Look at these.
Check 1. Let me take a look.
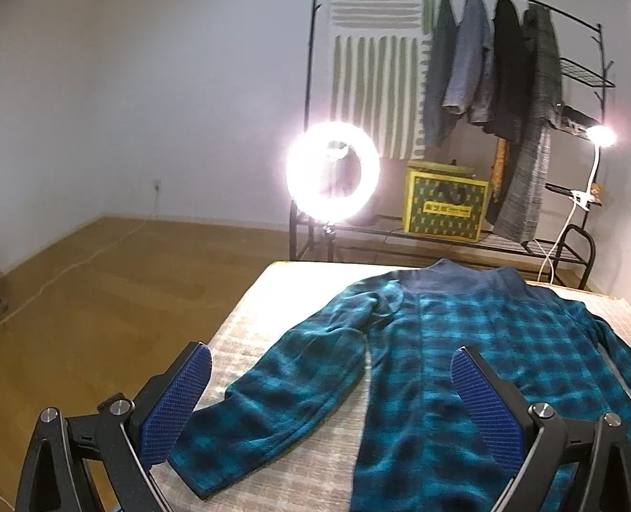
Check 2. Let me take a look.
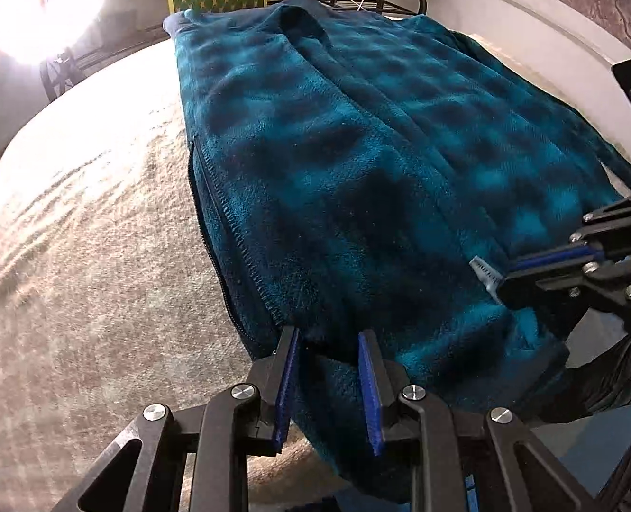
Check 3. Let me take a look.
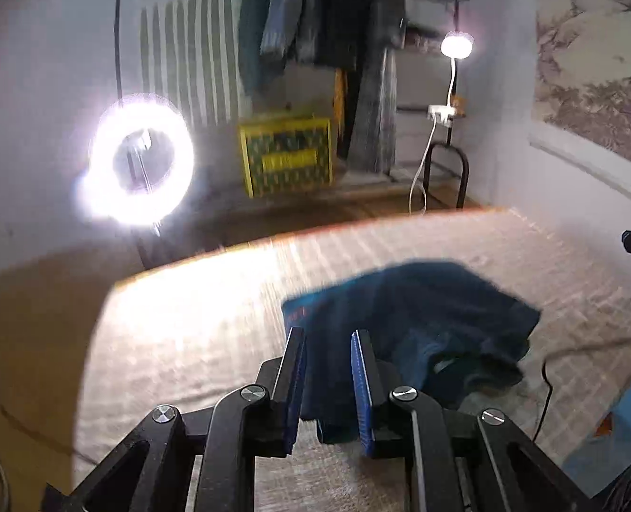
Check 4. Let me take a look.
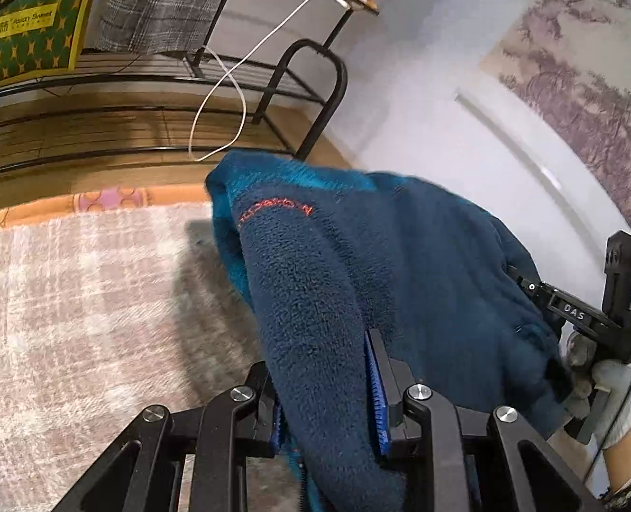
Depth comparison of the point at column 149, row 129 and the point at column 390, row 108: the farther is the point at column 390, row 108.
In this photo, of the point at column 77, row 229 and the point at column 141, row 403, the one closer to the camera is the point at column 141, row 403.
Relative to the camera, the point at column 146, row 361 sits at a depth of 117 mm.
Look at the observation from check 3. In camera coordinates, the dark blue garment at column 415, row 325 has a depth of 330 mm.
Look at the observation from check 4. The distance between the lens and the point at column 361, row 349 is 95 mm.
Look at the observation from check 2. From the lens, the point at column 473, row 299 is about 124 mm away.
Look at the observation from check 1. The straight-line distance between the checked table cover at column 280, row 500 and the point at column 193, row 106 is 2090 mm.
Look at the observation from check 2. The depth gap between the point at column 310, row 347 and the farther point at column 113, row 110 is 151 mm.
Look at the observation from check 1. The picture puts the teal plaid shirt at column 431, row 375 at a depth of 409 mm.
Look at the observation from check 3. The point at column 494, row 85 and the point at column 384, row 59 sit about 924 mm from each other.
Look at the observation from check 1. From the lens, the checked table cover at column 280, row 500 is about 236 mm away.
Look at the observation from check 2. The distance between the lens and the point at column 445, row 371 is 112 mm.
